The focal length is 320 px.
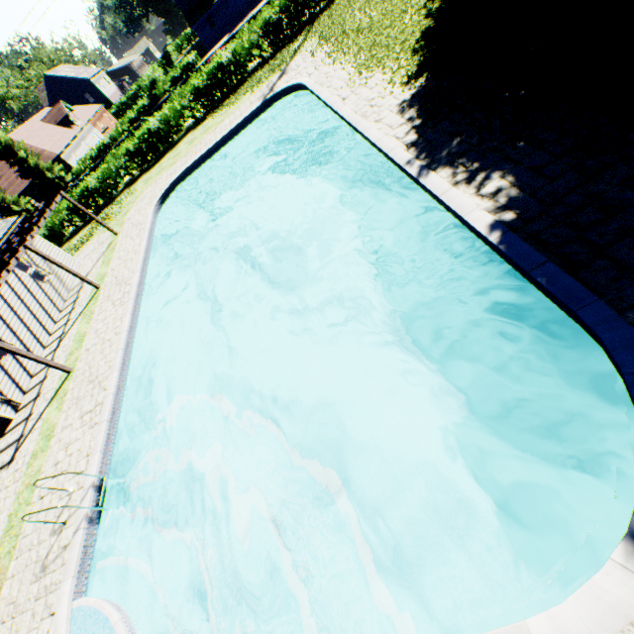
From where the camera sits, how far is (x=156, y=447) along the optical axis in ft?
30.5

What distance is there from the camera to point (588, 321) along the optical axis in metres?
3.83

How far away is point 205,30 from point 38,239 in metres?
46.7

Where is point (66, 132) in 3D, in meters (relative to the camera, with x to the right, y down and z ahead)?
(-34.42, -25.43, 43.62)

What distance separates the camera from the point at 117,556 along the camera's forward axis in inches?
254

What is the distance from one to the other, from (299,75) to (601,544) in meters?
19.0

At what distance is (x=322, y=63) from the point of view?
1446 centimetres

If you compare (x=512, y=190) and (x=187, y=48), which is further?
(x=187, y=48)

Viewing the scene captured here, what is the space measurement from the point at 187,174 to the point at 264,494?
1711 centimetres

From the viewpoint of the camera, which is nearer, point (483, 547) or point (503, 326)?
point (483, 547)

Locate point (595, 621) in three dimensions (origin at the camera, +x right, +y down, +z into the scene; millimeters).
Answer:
(2362, 2581, 2686)

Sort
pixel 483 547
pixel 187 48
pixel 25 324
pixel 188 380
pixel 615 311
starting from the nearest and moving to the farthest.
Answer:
pixel 615 311, pixel 483 547, pixel 188 380, pixel 25 324, pixel 187 48

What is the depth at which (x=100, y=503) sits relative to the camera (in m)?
7.03

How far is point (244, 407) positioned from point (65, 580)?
480 cm

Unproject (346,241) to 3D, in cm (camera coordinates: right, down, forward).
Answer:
(101, -263, 1100)

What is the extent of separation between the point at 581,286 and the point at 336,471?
537cm

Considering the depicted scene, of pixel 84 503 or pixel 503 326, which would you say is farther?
pixel 84 503

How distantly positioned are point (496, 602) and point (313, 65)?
758 inches

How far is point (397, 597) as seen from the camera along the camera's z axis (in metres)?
4.87

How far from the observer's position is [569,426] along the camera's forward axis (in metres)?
5.04

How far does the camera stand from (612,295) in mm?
3875

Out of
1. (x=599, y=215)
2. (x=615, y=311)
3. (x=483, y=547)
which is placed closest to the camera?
(x=615, y=311)

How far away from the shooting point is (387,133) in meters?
8.48
